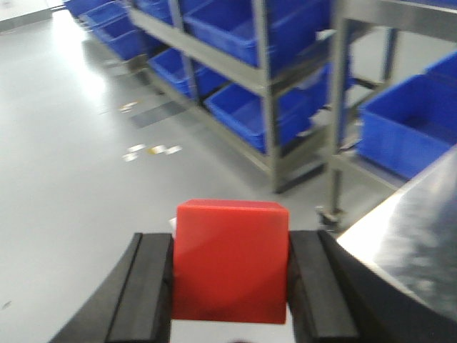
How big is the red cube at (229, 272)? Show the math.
Actual size ≈ 3.6 cm
Edges: (228, 320), (233, 200)
Apparent size = √((233 − 228)² + (320 − 200)²) = 120 px
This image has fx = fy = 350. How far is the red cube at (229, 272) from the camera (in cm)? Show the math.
Distance from the camera = focal length × actual size / apparent size = 350 × 3.6 / 120 = 10.5 cm
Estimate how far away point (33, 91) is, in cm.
280.5
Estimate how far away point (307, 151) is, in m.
1.529
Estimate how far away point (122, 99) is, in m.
2.493
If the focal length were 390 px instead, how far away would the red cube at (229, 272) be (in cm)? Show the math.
Distance from the camera = focal length × actual size / apparent size = 390 × 3.6 / 120 = 11.7 cm
